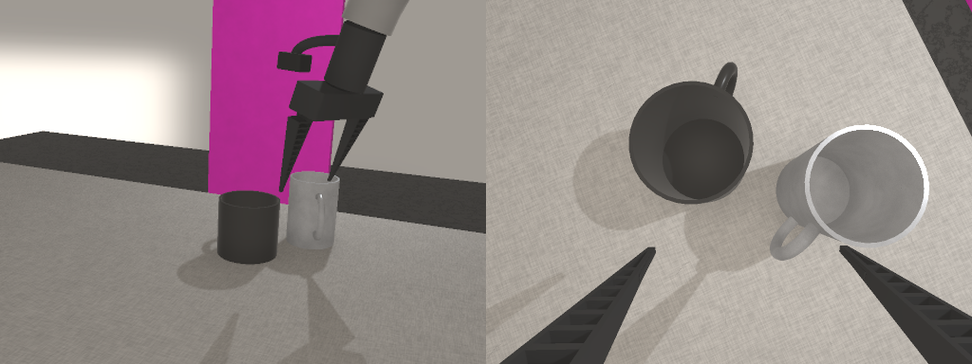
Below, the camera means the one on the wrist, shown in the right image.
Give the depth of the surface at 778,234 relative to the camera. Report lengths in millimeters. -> Approximately 233 millimeters
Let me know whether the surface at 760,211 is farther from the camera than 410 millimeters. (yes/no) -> No
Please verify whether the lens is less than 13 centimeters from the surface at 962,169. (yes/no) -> No
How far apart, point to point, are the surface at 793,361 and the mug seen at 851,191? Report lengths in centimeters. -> Approximately 18.0 centimeters
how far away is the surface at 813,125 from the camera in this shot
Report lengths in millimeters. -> Approximately 274 millimeters
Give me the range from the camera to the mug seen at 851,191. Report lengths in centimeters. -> Approximately 26.0 centimeters
